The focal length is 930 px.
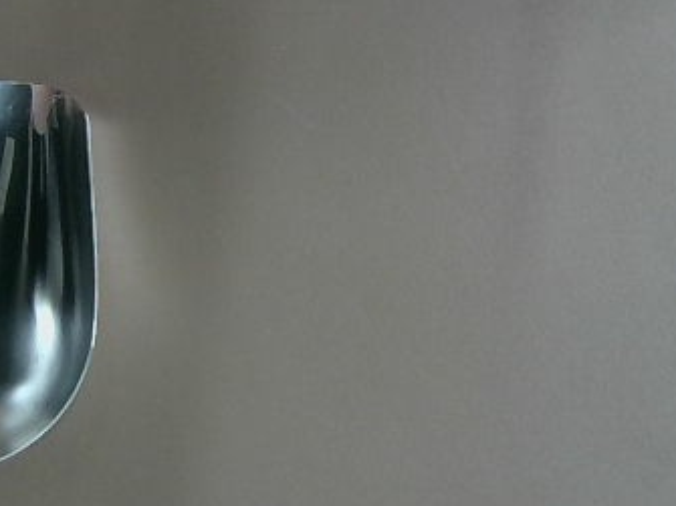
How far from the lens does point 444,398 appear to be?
0.382 meters

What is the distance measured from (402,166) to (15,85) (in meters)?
0.159

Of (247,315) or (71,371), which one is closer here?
(71,371)

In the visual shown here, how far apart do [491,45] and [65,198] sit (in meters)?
0.182

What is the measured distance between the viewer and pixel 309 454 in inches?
15.03

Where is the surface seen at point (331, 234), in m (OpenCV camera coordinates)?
(-0.002, -0.007, 0.380)

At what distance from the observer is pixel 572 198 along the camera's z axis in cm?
38.1

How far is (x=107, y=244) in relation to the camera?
0.378 m

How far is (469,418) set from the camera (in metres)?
0.383

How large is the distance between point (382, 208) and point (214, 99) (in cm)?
8.2

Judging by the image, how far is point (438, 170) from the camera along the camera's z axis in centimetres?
38.0

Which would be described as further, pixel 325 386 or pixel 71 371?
pixel 325 386

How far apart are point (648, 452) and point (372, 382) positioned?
114 mm

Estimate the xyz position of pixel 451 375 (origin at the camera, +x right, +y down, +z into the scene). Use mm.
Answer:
(45, 49, 382)

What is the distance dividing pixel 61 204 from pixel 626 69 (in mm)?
234

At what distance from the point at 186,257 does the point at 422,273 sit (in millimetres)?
96

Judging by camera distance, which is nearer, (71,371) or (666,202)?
(71,371)

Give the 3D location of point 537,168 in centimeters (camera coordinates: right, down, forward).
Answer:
(8.1, -3.5, 38.1)

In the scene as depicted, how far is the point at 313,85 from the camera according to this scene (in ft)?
1.240

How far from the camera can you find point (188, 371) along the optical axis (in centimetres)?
38.0

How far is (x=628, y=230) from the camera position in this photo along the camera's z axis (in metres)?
0.382
